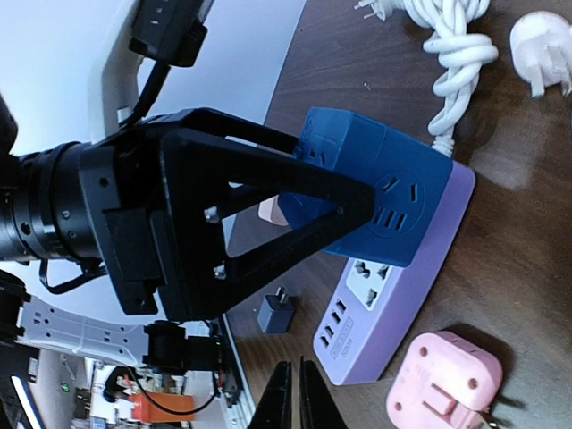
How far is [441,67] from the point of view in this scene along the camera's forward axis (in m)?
0.182

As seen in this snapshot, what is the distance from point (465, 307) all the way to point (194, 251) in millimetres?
143

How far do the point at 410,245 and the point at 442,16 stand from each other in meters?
0.137

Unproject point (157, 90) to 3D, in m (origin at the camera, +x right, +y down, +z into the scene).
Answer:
(-0.055, -0.051, 0.111)

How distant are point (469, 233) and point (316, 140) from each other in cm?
10.1

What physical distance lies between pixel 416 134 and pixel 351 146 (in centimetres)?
11.4

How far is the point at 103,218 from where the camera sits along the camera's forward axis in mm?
83

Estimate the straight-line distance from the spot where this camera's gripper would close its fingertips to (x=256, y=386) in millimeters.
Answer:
324

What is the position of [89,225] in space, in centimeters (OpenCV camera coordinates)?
(-8.2, 0.5, 10.6)

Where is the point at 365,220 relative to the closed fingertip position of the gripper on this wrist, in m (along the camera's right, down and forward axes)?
(0.029, -0.051, 0.029)

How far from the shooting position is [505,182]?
0.133 meters

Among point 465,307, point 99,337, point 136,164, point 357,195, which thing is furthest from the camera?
point 99,337

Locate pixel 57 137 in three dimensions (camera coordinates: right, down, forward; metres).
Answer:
(-0.434, -0.141, 0.438)

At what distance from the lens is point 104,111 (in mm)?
94

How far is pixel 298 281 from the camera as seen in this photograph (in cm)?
31.4

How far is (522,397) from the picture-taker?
0.097 metres

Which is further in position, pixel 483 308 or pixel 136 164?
pixel 483 308

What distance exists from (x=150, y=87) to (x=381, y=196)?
10.7 cm

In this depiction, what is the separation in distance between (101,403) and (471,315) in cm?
409.0

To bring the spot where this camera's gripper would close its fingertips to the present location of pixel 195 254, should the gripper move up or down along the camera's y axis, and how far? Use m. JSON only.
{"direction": "up", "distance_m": 0.041}

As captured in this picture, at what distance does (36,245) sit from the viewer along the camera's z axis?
4.20 inches

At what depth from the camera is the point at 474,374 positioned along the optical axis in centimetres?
11.3

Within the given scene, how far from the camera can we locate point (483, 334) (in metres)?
0.128

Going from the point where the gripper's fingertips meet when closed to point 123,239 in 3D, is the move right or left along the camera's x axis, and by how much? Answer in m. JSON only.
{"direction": "left", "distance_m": 0.055}

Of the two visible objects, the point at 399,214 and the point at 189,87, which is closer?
the point at 399,214

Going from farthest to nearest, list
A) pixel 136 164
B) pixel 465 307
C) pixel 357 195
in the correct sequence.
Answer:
pixel 465 307 > pixel 357 195 > pixel 136 164

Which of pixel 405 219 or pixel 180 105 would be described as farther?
pixel 180 105
